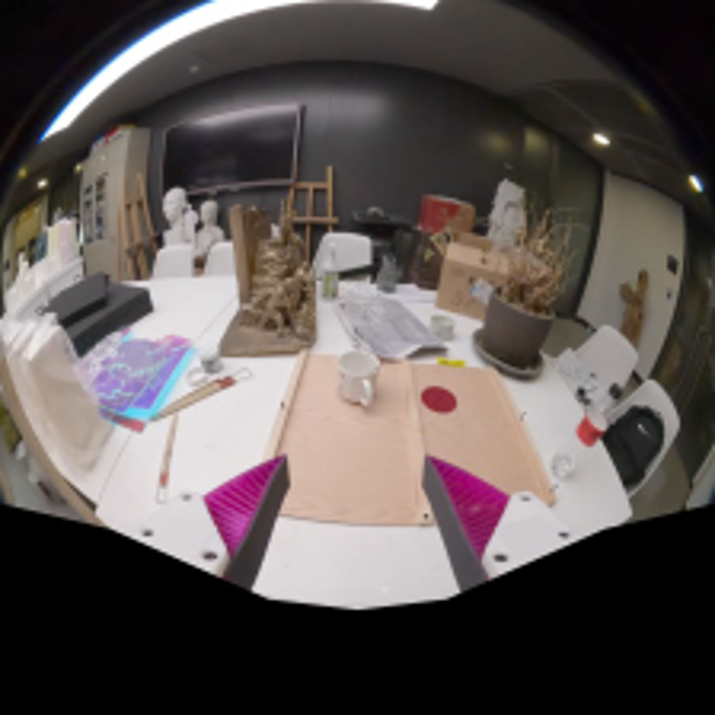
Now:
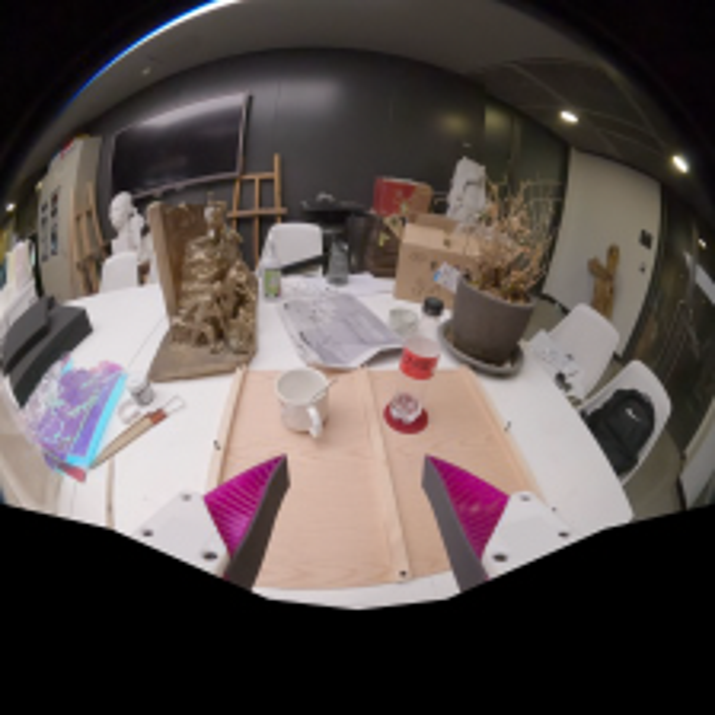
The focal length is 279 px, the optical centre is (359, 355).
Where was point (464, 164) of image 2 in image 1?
[505, 186]
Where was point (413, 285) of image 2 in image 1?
[452, 297]
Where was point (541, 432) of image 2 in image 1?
[552, 427]
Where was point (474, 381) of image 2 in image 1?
[498, 380]
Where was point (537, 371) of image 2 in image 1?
[555, 377]
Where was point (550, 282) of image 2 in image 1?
[585, 305]
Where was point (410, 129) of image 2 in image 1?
[455, 148]
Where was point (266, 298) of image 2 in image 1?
[324, 297]
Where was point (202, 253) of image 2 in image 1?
[273, 253]
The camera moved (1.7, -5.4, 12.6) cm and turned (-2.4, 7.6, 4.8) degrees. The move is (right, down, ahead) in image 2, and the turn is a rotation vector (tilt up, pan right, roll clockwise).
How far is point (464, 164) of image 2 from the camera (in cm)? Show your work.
Match in image 1: (505, 186)
Lens distortion: too large to triangulate
Depth ~ 177.1 cm
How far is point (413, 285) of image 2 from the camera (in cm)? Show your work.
Match in image 1: (452, 297)
Lens distortion: small
With the camera's turn undone = (452, 297) rotated by (2.4, -7.6, -4.8) degrees = (408, 281)
Disparity in x = 408 - 413 = -5 px, too small to triangulate
Depth ~ 95.1 cm
